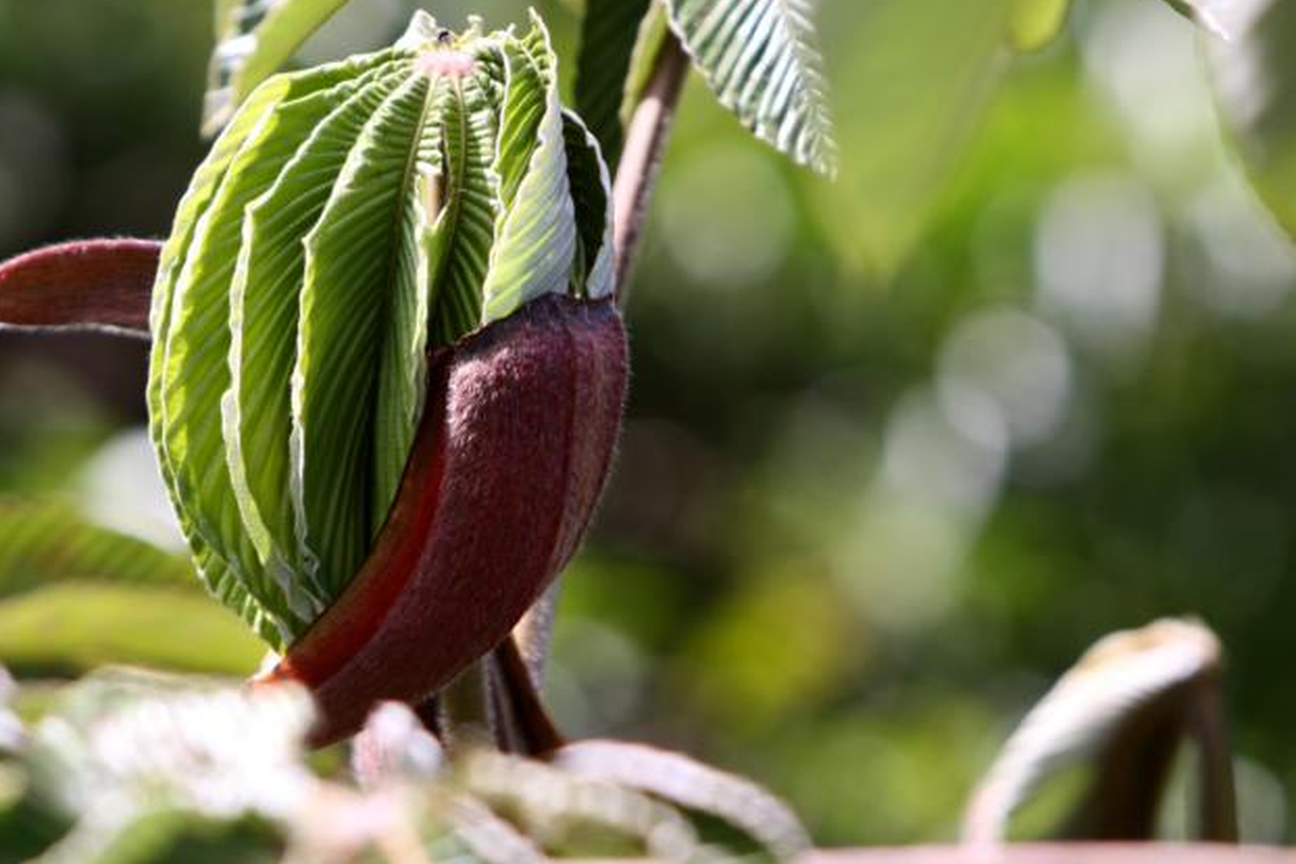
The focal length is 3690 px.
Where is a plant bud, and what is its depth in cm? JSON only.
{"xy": [374, 352], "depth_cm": 59.6}
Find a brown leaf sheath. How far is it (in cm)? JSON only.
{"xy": [476, 509], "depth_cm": 57.3}
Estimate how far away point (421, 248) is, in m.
0.581
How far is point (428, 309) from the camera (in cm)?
58.6
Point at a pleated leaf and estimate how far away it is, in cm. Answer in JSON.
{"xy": [209, 334], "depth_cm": 59.6}
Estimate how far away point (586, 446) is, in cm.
57.9
